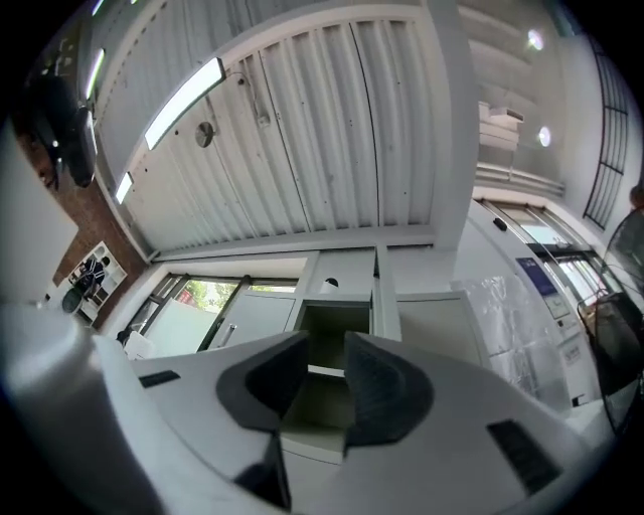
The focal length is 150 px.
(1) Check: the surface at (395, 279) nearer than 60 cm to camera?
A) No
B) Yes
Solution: A
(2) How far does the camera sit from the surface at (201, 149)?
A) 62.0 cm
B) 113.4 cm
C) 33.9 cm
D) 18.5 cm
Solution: B
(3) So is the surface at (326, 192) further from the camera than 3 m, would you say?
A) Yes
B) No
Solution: B
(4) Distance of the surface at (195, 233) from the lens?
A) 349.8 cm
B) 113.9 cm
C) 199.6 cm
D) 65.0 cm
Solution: C
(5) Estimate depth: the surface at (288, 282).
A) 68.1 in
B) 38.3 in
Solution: A
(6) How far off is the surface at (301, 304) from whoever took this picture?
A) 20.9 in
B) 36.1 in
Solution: A
